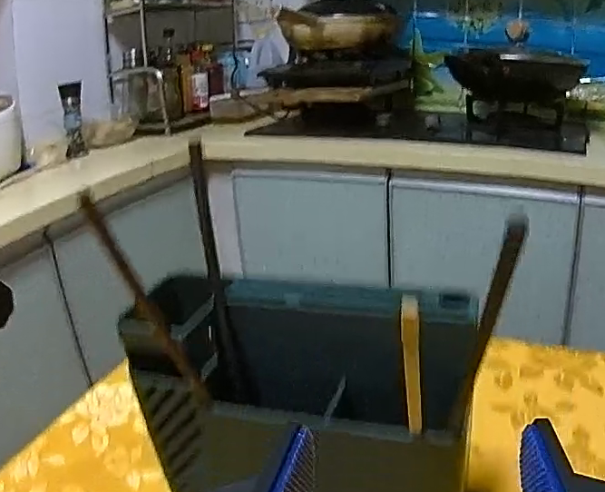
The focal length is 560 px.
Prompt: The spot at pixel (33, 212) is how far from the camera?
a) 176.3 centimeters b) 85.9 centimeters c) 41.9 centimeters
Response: b) 85.9 centimeters

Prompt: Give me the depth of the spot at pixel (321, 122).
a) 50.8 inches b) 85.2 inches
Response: a) 50.8 inches

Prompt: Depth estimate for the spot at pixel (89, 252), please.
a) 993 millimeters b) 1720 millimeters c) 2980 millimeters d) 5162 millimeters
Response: a) 993 millimeters

